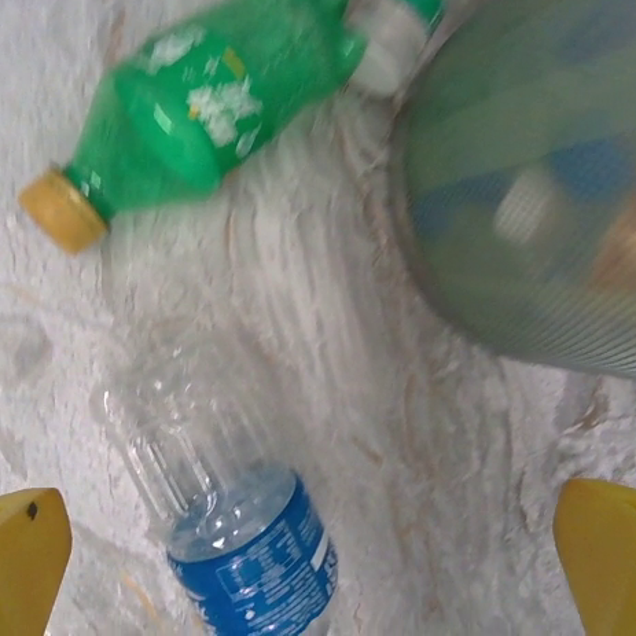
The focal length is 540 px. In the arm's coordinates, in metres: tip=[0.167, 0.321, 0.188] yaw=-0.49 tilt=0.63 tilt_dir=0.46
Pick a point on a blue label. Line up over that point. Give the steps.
Blue label: pixel (243, 561)
Going straight down, the gripper lands at: (169, 406)
Error right in the image: about 0.019 m
Error up in the image: about -0.052 m
Image right, in the arm's axes = (cos(yaw), sin(yaw)) = (cos(-0.49), sin(-0.49)) = (0.882, -0.471)
Image up, in the arm's axes = (-sin(yaw), cos(yaw)) = (0.471, 0.882)
Move = error right * image right + error up * image up = 0.019 * (0.882, -0.471) + (-0.052) * (0.471, 0.882) = (-0.008, -0.055) m
Goal = tip + move = (0.167, 0.321) + (-0.008, -0.055) = (0.159, 0.266) m
Length of the move = sqrt((-0.008)^2 + (-0.055)^2) = 0.056 m
Already lined up (within 0.02 m)? 0.056 >= 0.02, so no
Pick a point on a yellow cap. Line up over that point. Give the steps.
Yellow cap: pixel (66, 212)
Going straight down, the gripper lands at: (169, 406)
Error right in the image: about -0.042 m
Error up in the image: about 0.079 m
Image right, in the arm's axes = (cos(yaw), sin(yaw)) = (cos(-0.49), sin(-0.49)) = (0.882, -0.471)
Image up, in the arm's axes = (-sin(yaw), cos(yaw)) = (0.471, 0.882)
Move = error right * image right + error up * image up = -0.042 * (0.882, -0.471) + 0.079 * (0.471, 0.882) = (0.000, 0.089) m
Goal = tip + move = (0.167, 0.321) + (0.000, 0.089) = (0.167, 0.410) m
Length of the move = sqrt(0.000^2 + 0.089^2) = 0.089 m
Already lined up (within 0.02 m)? 0.089 >= 0.02, so no
